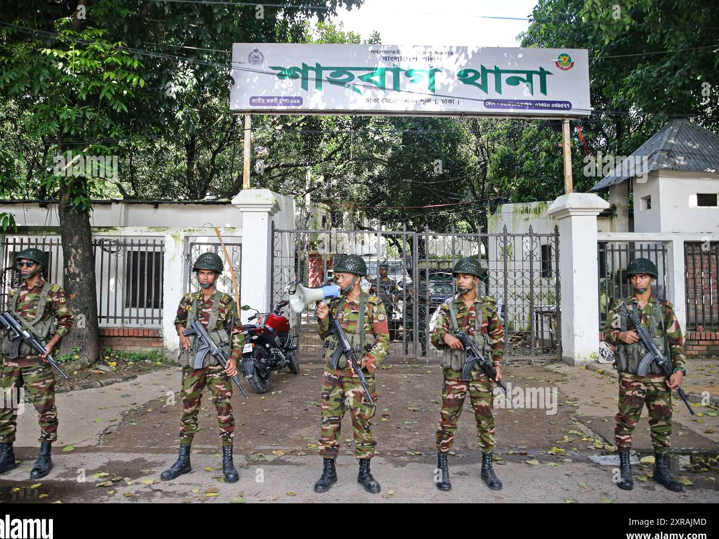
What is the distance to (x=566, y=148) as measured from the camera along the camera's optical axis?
859 centimetres

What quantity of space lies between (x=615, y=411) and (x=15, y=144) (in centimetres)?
1770

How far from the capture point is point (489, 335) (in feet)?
13.5

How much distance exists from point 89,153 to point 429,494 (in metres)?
6.62

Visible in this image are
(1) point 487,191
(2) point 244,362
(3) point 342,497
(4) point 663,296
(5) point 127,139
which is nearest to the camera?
(3) point 342,497

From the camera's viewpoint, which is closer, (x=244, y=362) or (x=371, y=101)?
(x=244, y=362)

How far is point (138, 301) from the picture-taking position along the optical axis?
9.05m

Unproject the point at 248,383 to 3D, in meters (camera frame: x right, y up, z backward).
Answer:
(-1.55, -1.58, -7.03)

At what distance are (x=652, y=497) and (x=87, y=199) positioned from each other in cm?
805

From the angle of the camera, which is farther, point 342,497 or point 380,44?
point 380,44

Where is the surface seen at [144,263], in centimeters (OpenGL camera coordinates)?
(-425, 12, -993)

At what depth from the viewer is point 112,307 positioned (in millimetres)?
9716

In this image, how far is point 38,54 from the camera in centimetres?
699

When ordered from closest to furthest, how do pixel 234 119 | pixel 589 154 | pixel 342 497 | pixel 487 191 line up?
1. pixel 342 497
2. pixel 589 154
3. pixel 234 119
4. pixel 487 191

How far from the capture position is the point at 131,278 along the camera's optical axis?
28.5 ft

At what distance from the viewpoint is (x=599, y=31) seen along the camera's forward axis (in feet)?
38.6

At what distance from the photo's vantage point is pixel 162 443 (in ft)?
15.8

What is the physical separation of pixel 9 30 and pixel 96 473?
7.08 metres

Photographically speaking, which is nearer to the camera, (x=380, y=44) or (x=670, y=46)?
(x=380, y=44)

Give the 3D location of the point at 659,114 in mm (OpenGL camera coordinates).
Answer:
(6212, 3219, -10665)

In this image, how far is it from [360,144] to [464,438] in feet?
51.9

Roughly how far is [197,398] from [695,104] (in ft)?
38.0

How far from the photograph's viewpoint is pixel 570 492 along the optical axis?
369 cm
